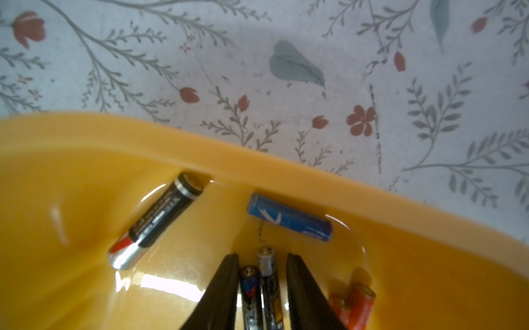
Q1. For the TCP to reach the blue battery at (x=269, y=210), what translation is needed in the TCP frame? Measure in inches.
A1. Right 0.1 inches, up 1.1 inches, forward 0.3 inches.

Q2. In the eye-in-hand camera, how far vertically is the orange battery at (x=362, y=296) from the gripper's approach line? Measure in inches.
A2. Down 0.6 inches.

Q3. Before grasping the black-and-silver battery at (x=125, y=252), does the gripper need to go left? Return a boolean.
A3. True

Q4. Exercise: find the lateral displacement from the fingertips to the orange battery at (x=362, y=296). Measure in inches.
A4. Right 2.1 inches.

